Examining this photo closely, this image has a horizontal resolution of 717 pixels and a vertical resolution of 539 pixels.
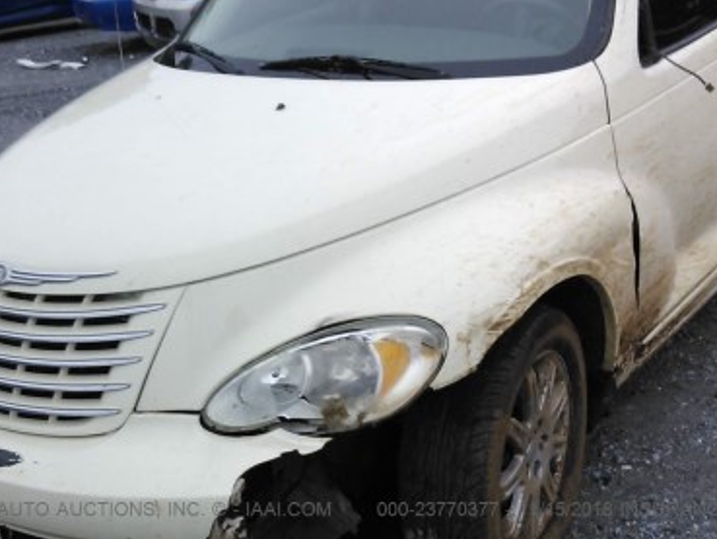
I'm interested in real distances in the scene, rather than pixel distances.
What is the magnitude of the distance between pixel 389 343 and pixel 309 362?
0.58 ft

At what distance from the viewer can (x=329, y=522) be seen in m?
2.30

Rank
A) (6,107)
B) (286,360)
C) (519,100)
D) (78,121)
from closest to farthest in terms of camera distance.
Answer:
(286,360) < (519,100) < (78,121) < (6,107)

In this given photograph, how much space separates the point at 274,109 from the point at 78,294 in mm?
852

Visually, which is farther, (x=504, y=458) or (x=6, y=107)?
(x=6, y=107)

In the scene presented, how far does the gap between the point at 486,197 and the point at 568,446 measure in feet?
2.58

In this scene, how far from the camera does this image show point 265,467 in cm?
220

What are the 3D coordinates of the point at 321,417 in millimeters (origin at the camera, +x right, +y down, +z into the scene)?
(-78, 312, 2171)

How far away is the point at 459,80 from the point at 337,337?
999 millimetres

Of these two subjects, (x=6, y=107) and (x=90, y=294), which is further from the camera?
(x=6, y=107)

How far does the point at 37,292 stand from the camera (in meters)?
2.38

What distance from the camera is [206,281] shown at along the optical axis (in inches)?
90.3

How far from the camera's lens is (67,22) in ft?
48.0

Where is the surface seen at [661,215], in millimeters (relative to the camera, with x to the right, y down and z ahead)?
(919, -165, 3113)

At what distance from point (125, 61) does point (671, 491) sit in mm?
9805

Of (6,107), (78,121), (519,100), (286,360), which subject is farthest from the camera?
(6,107)

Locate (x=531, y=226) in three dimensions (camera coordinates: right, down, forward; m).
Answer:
(0.43, -0.11, 2.54)

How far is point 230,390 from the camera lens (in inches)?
87.2

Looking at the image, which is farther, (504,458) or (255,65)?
(255,65)

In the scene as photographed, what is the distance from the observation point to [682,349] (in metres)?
4.02

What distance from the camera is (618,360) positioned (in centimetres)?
299

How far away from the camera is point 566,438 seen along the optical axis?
286 centimetres

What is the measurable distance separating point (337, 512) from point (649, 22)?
1802 mm
